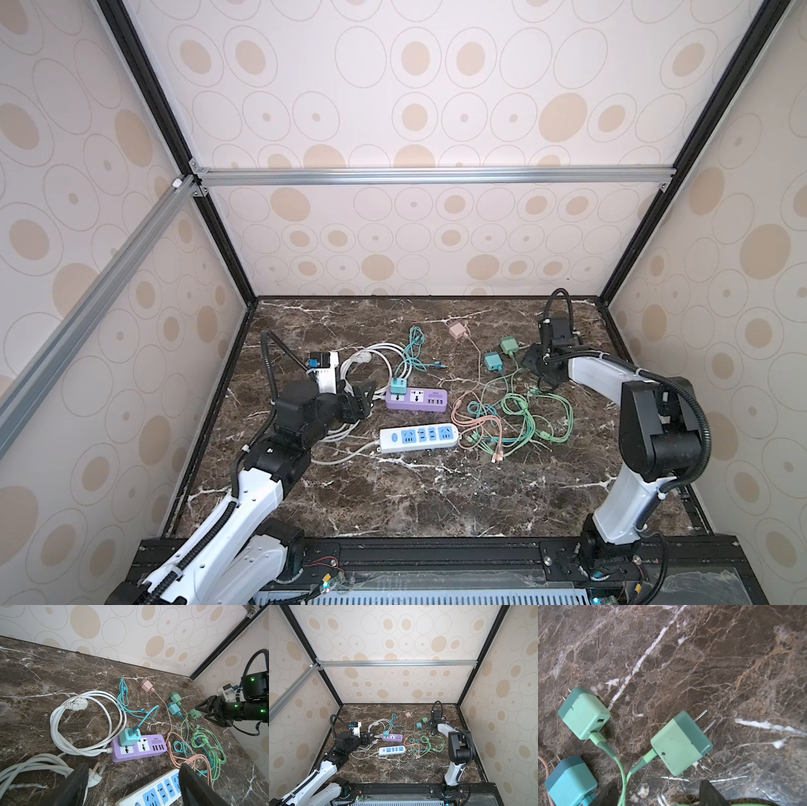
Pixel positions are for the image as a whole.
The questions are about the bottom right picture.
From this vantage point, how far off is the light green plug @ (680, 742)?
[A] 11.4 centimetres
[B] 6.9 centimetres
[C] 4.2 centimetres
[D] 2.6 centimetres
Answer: [A]
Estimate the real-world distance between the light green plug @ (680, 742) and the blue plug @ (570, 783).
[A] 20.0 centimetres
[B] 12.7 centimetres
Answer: [B]
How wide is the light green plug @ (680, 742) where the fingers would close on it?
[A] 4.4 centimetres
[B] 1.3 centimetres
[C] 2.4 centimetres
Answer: [A]
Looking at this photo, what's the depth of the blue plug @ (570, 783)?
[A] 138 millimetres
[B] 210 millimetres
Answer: [A]
